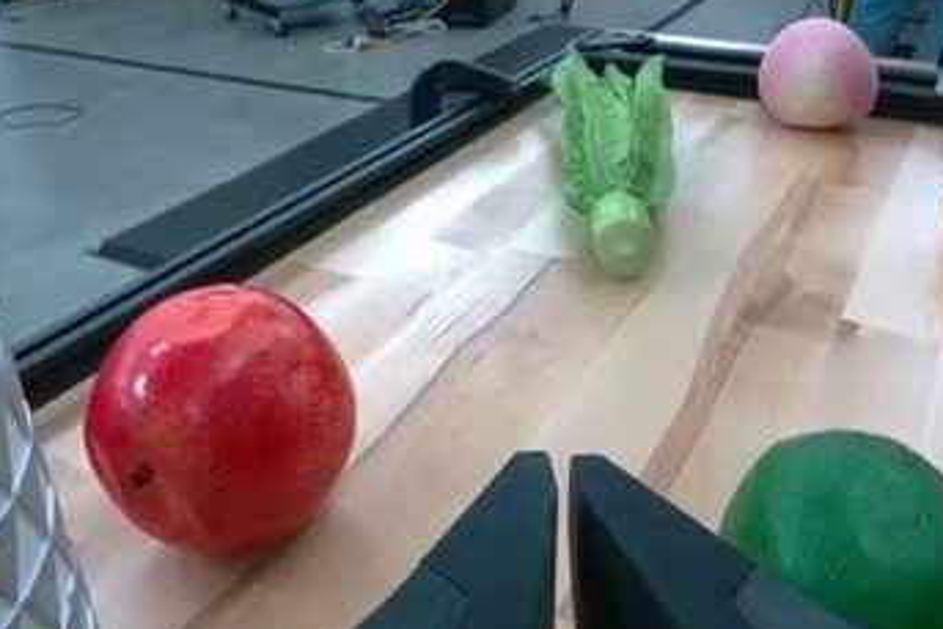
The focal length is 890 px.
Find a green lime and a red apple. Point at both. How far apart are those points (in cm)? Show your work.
Green lime: at (848, 517), depth ≈ 21.2 cm
Red apple: at (218, 427), depth ≈ 25.2 cm
Difference in the image plane ≈ 16.3 cm
Depth difference = 25.2 - 21.2 = 4.0 cm
Total distance = sqrt(difference in the image plane^2 + depth difference^2) = sqrt(16.3^2 + 4.0^2) = 16.8 cm
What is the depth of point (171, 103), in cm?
366.4
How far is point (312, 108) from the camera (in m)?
3.562
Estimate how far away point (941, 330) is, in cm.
40.9
